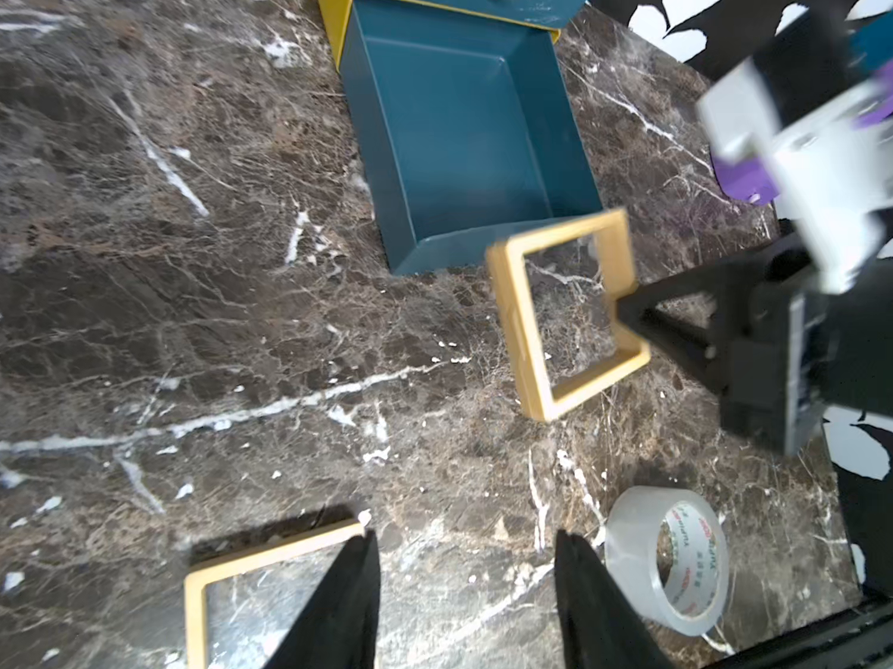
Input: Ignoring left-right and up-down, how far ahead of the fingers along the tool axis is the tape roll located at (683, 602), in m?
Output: 0.137 m.
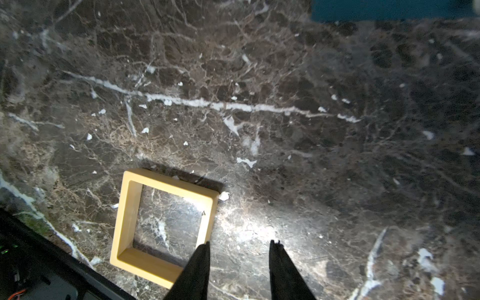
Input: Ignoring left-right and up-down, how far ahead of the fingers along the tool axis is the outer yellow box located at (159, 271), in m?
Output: 0.035 m.
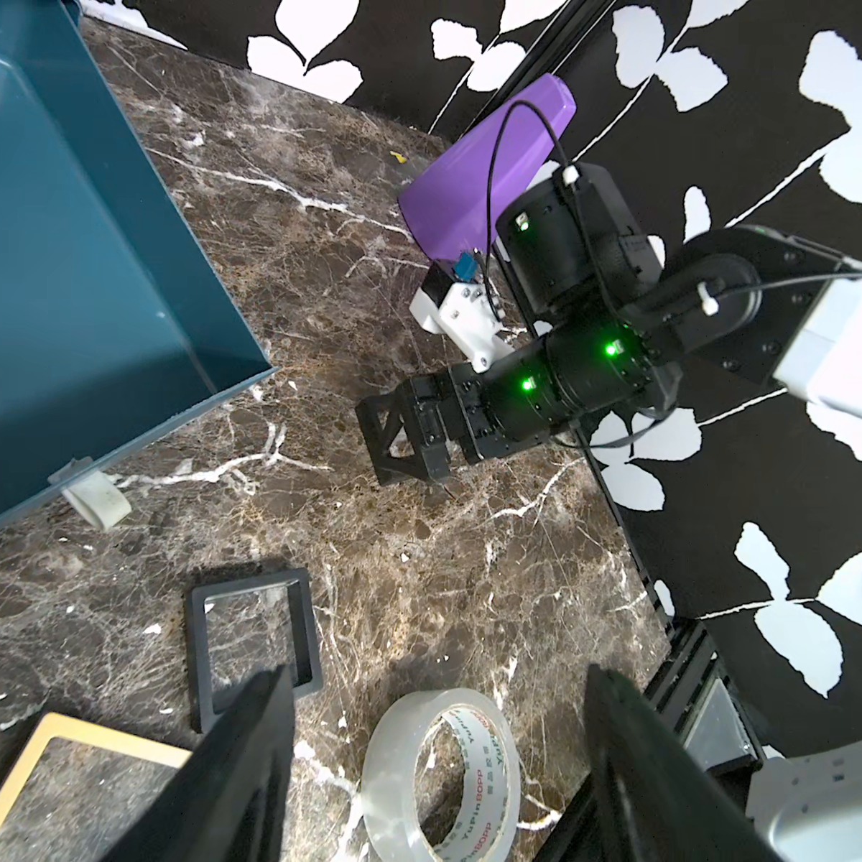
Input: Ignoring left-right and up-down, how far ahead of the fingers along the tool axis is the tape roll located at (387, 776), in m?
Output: 0.106 m.
